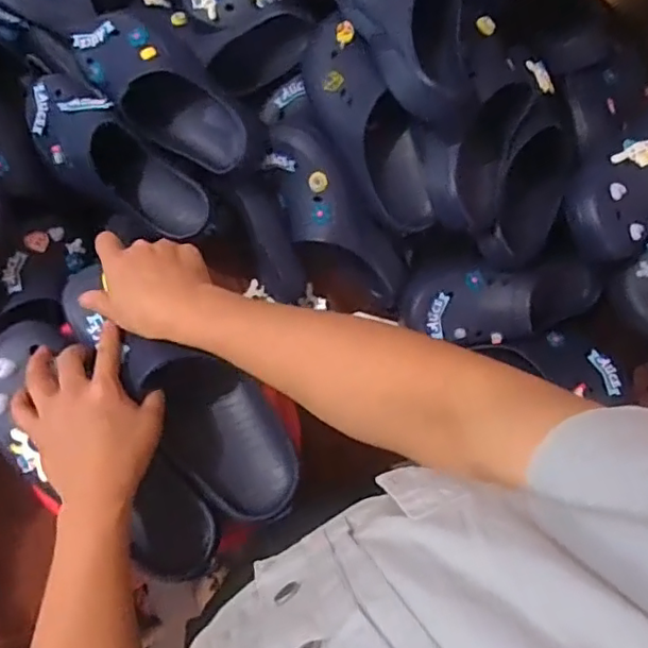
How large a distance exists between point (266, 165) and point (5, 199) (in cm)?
32.1

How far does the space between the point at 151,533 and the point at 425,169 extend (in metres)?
0.51

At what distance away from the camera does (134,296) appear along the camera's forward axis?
511 mm

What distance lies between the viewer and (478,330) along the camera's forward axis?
82.9 centimetres

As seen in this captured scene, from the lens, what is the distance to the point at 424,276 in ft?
2.78

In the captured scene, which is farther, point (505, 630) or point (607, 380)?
point (607, 380)

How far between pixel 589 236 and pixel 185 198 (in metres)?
0.51

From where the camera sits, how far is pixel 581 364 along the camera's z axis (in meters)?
0.84

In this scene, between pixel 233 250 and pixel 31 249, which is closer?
pixel 31 249

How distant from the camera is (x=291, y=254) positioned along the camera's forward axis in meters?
0.85

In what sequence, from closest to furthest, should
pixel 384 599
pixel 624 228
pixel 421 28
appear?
pixel 384 599, pixel 421 28, pixel 624 228

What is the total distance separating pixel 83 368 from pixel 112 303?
58 millimetres

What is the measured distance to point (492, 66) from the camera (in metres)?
0.78

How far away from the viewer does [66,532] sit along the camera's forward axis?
44.5 centimetres

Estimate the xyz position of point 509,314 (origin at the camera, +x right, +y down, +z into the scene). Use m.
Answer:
(0.245, -0.012, 0.822)

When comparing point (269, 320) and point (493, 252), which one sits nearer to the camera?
point (269, 320)

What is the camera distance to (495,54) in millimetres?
788

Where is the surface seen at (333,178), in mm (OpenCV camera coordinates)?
(12, -188, 807)

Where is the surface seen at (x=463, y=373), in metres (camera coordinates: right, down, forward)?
(0.085, 0.030, 0.377)

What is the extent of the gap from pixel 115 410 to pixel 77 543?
0.10 meters

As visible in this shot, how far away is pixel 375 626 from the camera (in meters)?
0.24

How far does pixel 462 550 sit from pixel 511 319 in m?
0.61

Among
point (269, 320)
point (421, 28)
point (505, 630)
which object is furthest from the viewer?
point (421, 28)
